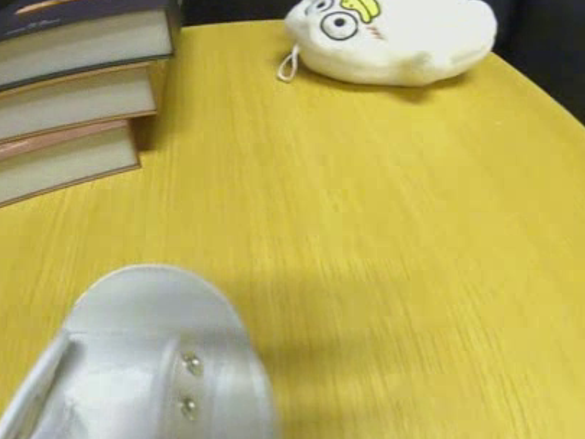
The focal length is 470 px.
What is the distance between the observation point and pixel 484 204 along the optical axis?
0.910ft

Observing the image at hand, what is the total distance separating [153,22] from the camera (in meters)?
0.250

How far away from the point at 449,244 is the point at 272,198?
10.5 centimetres

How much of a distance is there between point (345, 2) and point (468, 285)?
28.5 cm

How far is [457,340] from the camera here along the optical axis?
0.201 m

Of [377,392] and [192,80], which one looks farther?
[192,80]

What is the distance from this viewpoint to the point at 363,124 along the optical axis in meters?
0.346

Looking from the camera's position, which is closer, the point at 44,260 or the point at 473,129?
the point at 44,260

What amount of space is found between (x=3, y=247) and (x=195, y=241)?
12.6cm

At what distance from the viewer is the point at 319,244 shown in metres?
0.249

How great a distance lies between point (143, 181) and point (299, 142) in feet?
0.357

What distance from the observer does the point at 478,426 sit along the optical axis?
16.7 centimetres

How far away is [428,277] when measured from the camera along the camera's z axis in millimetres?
231

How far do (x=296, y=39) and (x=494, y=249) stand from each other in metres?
0.263

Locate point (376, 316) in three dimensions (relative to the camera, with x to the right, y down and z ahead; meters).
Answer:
(0.039, 0.050, 0.212)

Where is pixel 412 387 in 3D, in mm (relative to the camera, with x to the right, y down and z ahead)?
(52, 78, 183)

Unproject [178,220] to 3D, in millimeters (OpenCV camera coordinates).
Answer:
(-65, -1, 267)

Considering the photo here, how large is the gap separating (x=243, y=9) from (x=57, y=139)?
49.4cm

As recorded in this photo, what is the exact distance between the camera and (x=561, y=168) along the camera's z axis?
31.6 cm

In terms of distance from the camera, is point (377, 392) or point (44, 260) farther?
point (44, 260)

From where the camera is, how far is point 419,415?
0.173m

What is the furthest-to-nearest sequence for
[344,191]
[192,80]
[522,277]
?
1. [192,80]
2. [344,191]
3. [522,277]

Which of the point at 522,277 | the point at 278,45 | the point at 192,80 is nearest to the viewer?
the point at 522,277
